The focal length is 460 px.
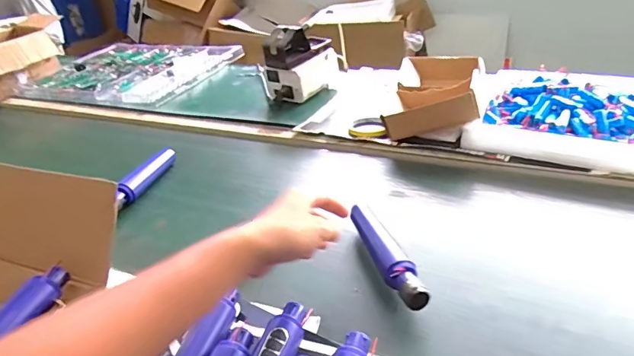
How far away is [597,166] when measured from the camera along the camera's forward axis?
2.246 feet

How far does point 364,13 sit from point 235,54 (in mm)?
849

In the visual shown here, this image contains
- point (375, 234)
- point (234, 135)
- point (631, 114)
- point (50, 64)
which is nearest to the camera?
point (375, 234)

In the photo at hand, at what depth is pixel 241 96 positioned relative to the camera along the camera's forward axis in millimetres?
1116

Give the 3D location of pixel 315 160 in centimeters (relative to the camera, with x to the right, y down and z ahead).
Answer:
(-0.3, -3.2, 82.3)

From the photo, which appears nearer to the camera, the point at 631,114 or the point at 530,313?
the point at 530,313

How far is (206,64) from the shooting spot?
1.376 m

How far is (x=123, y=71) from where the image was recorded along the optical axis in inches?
54.26

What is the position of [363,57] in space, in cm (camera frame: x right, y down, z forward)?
(20.5, -53.6, 203.0)

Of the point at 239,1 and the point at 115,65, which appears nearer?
the point at 115,65

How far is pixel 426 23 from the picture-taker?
2.194 metres

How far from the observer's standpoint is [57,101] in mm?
1209

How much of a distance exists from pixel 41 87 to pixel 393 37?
1380 millimetres

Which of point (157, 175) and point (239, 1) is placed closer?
point (157, 175)

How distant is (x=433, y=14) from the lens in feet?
7.220

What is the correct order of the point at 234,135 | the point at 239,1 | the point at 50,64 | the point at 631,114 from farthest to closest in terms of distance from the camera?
the point at 239,1, the point at 50,64, the point at 234,135, the point at 631,114

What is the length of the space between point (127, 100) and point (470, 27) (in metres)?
1.610

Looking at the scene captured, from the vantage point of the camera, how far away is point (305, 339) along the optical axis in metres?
0.472

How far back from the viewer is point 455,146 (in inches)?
31.19

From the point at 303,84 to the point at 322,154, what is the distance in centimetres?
24.1

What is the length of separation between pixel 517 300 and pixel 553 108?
0.399 metres

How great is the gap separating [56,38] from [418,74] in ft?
5.235

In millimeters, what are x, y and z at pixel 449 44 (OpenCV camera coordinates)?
(631, -634, 2171)
